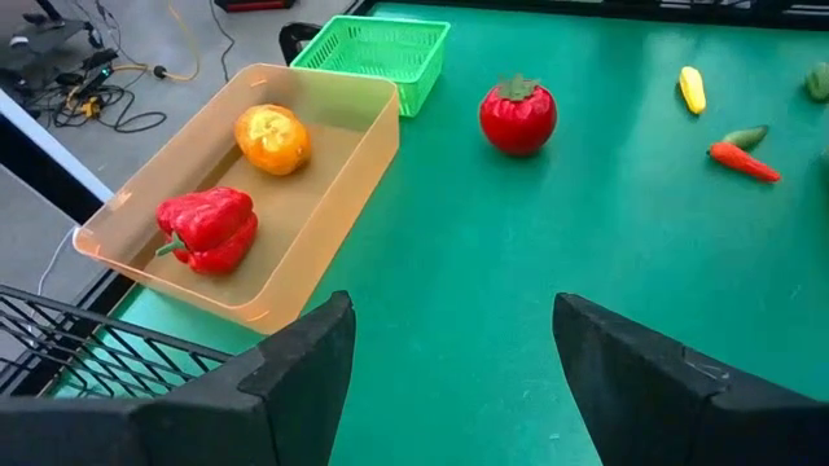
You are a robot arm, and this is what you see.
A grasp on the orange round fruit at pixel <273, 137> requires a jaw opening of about 75 mm.
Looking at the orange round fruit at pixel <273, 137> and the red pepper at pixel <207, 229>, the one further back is the orange round fruit.
